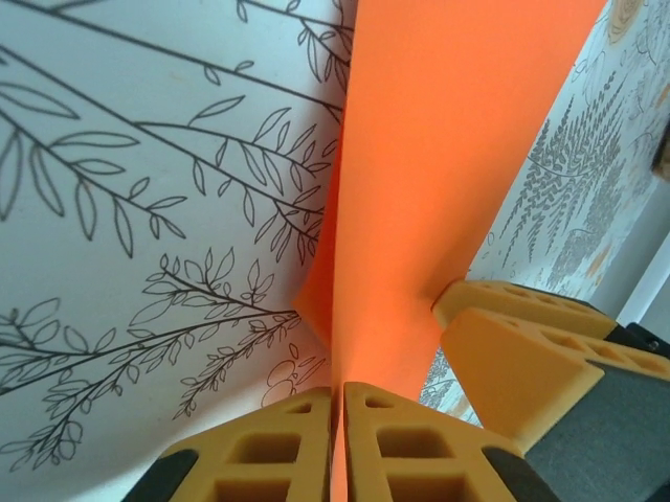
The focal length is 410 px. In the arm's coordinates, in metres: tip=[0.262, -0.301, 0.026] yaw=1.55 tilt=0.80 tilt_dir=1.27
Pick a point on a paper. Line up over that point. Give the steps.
Paper: pixel (439, 157)
Spot straight below the gripper: (290, 362)
Offset right in the picture: about 0.051 m
Offset up in the picture: about 0.039 m
Picture right, in the arm's axes = (cos(yaw), sin(yaw)) = (cos(1.55), sin(1.55)) = (0.021, 1.000)
Picture up, in the arm's axes = (-sin(yaw), cos(yaw)) = (-1.000, 0.021)
Move = offset right * picture right + offset up * picture up = 0.051 * (0.021, 1.000) + 0.039 * (-1.000, 0.021) = (-0.038, 0.052) m
New position = tip + move = (0.262, -0.301) + (-0.038, 0.052) = (0.224, -0.249) m
Distance to move = sqrt((-0.038)^2 + 0.052^2) = 0.064 m
Already lined up (within 0.02 m)? 0.064 >= 0.02, so no
